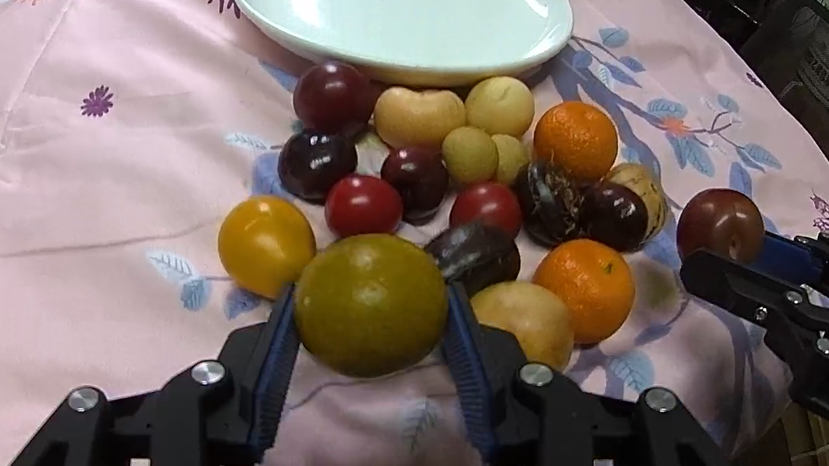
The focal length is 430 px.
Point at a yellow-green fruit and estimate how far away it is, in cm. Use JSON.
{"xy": [370, 303], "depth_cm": 9.8}
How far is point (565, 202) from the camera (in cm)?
17.5
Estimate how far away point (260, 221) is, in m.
0.156
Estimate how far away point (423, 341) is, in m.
0.101
